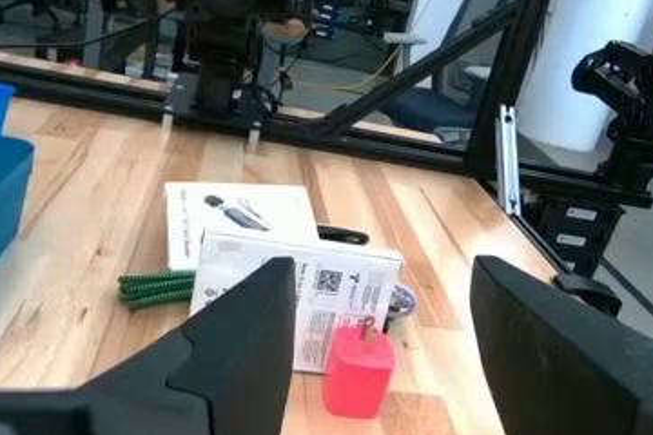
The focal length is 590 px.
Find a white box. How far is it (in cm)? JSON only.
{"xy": [345, 274], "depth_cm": 33.1}
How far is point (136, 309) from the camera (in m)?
0.383
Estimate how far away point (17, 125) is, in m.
0.624
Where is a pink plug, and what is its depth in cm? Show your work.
Position in the image: (361, 359)
Edges: (350, 415), (370, 319)
Span in the image = sqrt((370 - 350)**2 + (415 - 319)**2) = 98 px
Physical span ~ 5.4 cm
Depth = focal length * physical span / span in the image = 590 * 5.4 / 98 = 32.5 cm
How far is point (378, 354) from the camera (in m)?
0.329
